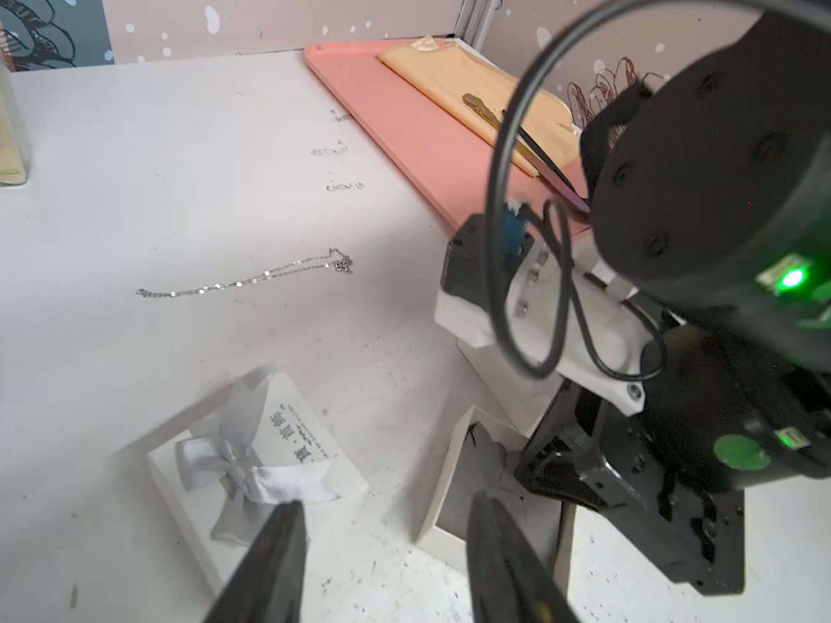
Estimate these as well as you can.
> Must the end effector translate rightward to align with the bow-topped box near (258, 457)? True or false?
false
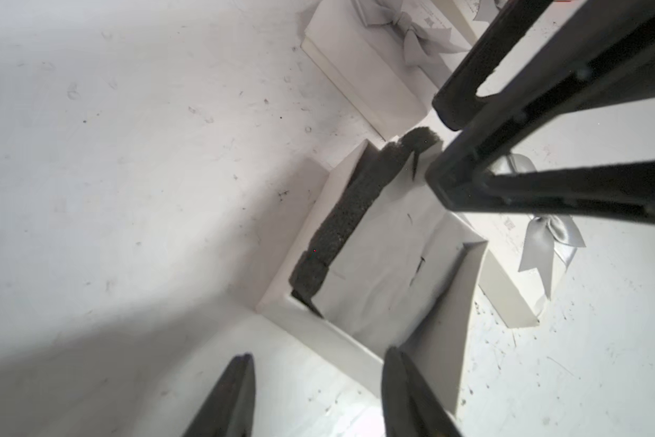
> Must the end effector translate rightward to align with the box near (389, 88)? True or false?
true
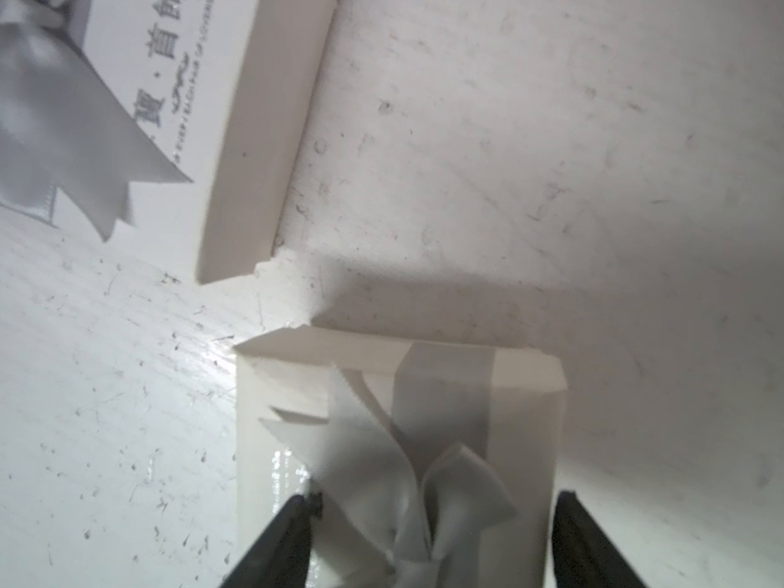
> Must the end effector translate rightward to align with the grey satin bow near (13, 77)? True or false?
false
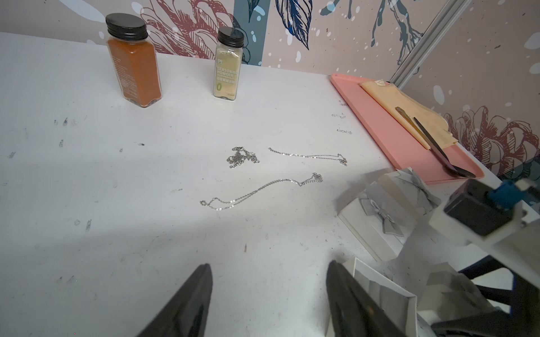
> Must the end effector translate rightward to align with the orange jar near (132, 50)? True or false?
false
